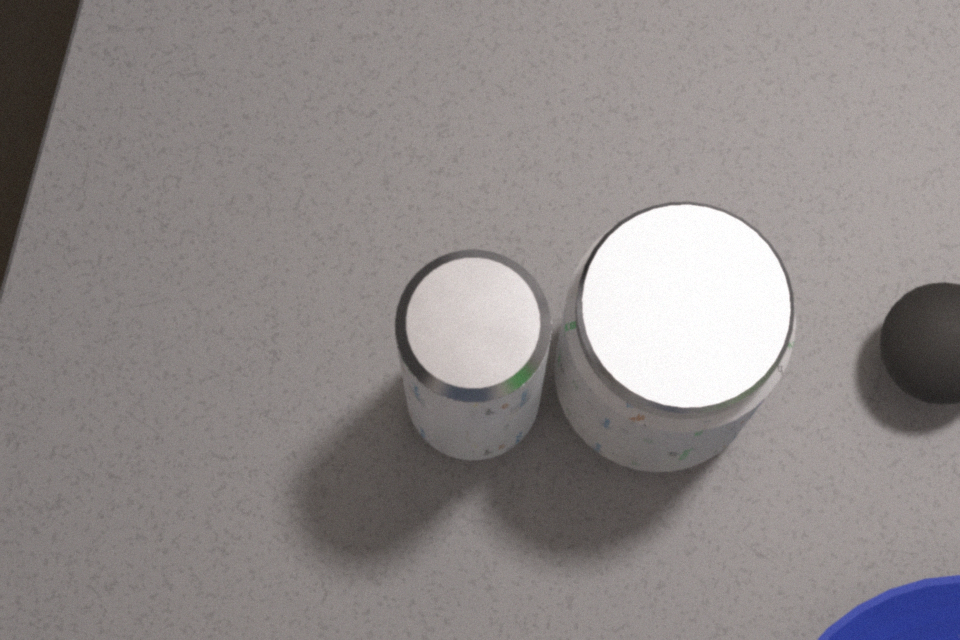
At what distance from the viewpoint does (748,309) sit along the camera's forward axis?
2.267 ft

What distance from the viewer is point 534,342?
0.673 m

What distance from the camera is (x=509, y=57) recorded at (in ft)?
2.748

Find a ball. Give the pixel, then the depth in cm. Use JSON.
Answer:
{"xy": [925, 343], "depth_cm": 76.5}

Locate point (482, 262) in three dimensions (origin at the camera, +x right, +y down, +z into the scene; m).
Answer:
(0.001, -0.019, 0.679)

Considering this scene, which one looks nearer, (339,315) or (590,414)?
(590,414)

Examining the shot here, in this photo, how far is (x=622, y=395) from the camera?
69.0 centimetres

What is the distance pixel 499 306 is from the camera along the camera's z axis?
0.676 meters

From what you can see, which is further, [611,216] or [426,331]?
[611,216]

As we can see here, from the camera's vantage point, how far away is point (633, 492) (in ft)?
2.615

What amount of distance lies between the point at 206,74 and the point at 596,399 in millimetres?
238

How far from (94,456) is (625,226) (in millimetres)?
244

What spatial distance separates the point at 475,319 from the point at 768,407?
17.8cm

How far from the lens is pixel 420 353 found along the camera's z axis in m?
0.672

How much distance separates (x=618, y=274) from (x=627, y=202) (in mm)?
135

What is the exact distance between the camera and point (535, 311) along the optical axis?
2.217 ft

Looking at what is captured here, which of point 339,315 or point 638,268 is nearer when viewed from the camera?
point 638,268

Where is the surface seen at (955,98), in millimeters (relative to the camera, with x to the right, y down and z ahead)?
(197, -92, 834)
